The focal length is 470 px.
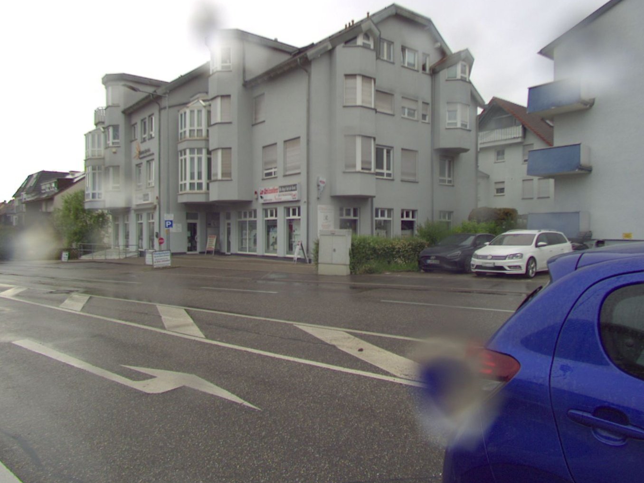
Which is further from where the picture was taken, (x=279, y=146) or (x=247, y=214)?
(x=247, y=214)

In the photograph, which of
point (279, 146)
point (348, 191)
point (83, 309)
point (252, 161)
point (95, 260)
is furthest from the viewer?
point (95, 260)

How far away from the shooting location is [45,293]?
43.2 feet

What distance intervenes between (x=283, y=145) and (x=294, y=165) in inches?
52.3

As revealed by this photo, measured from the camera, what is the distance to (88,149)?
34026 mm

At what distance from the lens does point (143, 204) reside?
98.2ft

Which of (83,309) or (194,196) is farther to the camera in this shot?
(194,196)

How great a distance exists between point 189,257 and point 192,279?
1172 centimetres

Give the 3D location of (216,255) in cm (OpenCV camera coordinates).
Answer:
(-678, 88, 3020)

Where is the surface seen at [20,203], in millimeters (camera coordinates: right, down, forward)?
(-48846, -5956, 74979)

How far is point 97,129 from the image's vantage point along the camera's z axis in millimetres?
34497

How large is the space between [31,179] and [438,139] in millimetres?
70823

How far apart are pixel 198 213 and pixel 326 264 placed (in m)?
15.4

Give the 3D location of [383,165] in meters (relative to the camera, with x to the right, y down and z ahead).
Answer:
(3.45, -4.21, 26.88)

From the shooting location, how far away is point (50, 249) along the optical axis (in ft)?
143

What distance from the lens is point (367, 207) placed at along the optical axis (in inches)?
954

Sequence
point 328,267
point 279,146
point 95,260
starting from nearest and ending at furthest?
point 328,267, point 279,146, point 95,260

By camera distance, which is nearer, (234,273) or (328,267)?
(328,267)

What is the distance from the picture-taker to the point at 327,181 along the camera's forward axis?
22568 millimetres

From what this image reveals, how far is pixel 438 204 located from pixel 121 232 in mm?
22394

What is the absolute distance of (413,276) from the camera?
15797mm

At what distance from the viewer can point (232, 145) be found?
25.3 m

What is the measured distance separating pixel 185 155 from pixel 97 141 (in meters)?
9.41
